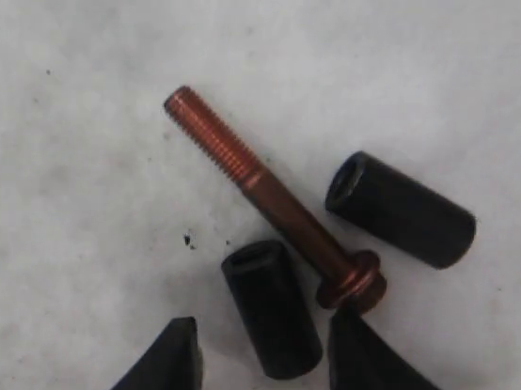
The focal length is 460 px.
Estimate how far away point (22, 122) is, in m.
0.104
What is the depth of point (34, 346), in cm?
12.4
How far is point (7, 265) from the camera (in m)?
0.116
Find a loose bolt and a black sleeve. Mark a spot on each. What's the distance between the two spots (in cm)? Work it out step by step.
Loose bolt: pixel (266, 201), depth: about 10.6 cm
Black sleeve: pixel (270, 305), depth: about 10.7 cm
Gap in the image plane: about 2.4 cm
Depth gap = 10.7 - 10.6 = 0.1 cm
Total distance = sqrt(gap in the image plane^2 + depth gap^2) = sqrt(2.4^2 + 0.1^2) = 2.4 cm
